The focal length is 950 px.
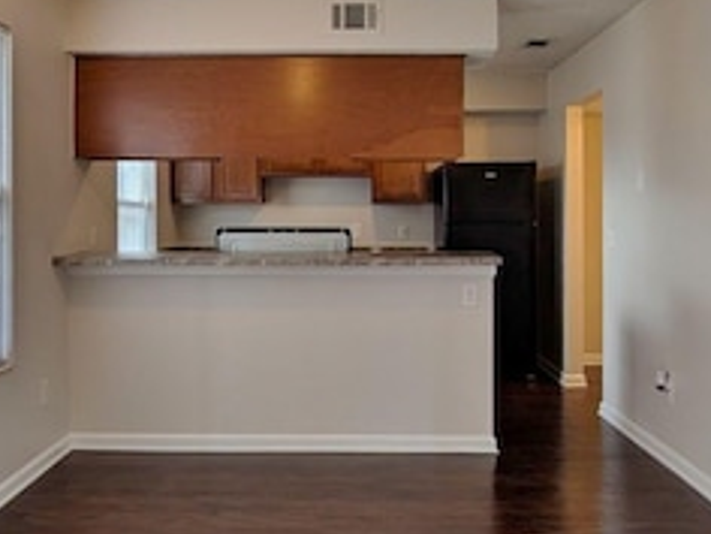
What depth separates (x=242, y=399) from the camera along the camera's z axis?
5.02m

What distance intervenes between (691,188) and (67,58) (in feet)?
10.1

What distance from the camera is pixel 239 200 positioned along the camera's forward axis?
715cm

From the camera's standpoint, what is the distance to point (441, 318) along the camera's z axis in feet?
16.4

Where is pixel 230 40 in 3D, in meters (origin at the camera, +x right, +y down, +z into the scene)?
(-0.62, -1.11, 4.88)

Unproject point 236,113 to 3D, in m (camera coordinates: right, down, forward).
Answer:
(-0.61, -0.77, 4.99)

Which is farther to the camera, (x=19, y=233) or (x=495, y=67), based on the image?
(x=495, y=67)

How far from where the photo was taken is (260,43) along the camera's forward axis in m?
4.87

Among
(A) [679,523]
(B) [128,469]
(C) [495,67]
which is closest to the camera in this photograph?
(A) [679,523]

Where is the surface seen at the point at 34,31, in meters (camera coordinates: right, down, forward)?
(-1.44, -1.04, 4.41)

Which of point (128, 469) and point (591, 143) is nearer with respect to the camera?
point (128, 469)

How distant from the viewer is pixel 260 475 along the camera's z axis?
176 inches

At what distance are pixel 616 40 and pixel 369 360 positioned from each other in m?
2.28

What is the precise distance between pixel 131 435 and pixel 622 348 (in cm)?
281

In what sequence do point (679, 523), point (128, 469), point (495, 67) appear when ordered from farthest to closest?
1. point (495, 67)
2. point (128, 469)
3. point (679, 523)

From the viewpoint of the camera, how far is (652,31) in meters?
4.84

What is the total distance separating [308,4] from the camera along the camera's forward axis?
4.83m

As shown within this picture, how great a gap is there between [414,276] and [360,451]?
37.9 inches

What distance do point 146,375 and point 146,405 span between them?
6.3 inches

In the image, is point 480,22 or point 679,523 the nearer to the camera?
point 679,523

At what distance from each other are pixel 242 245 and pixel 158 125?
0.88 m

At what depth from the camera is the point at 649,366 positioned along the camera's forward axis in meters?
4.95

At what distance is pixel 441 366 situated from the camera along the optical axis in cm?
501
